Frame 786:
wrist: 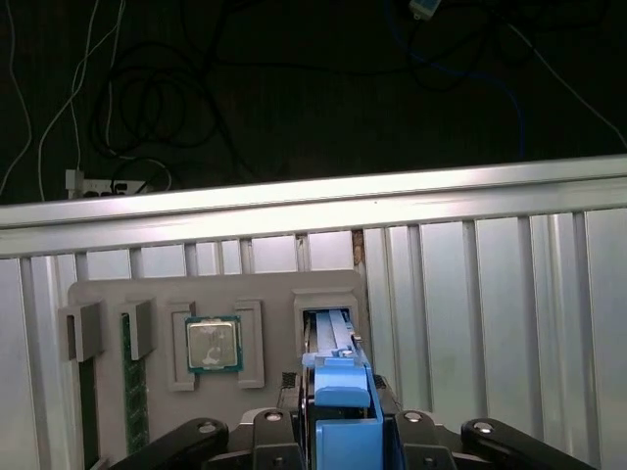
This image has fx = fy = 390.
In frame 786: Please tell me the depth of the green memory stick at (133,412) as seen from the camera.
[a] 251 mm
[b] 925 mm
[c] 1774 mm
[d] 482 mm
[a]
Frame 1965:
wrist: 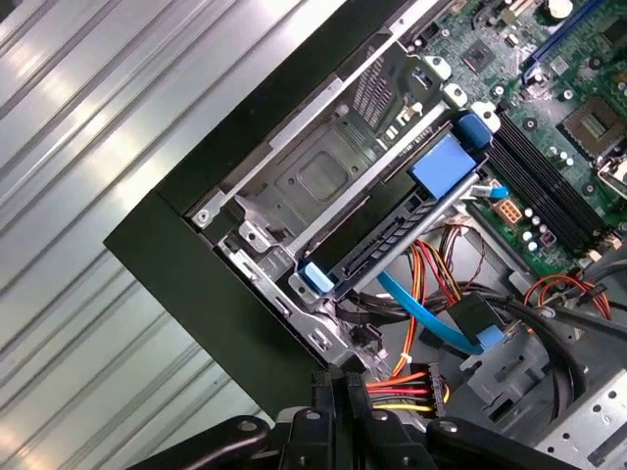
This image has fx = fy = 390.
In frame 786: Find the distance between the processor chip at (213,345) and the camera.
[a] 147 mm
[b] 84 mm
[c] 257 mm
[c]
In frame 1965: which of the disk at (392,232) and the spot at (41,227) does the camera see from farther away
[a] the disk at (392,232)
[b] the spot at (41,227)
[b]
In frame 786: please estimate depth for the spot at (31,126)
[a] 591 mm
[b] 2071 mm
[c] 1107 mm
[c]
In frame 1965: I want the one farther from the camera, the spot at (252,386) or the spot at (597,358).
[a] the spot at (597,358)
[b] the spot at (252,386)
[a]
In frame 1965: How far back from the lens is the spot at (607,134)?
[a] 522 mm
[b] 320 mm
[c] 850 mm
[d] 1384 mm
[b]
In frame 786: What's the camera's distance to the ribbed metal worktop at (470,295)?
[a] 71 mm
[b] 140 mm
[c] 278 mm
[c]
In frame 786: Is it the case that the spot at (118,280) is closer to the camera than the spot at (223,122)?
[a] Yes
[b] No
[a]
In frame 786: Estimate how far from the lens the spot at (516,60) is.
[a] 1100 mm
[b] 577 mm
[a]
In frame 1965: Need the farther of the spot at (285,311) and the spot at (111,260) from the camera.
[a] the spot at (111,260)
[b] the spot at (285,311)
[a]
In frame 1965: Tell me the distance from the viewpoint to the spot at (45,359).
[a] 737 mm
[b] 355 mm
[b]
